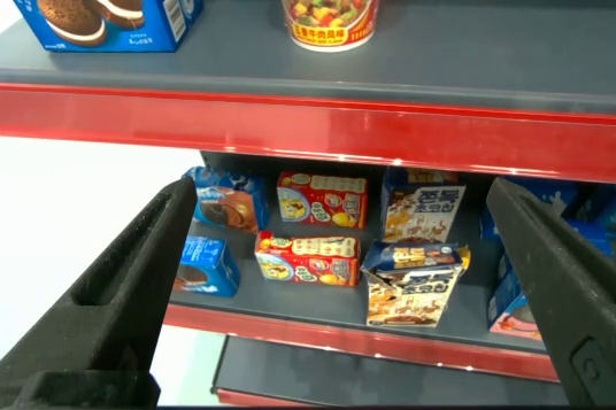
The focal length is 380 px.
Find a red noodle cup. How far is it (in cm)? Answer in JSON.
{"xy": [331, 24], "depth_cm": 24.4}
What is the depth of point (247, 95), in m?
0.24
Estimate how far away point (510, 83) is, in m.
0.22
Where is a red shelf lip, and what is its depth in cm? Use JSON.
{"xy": [441, 354], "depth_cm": 53.4}
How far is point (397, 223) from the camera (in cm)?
55.9
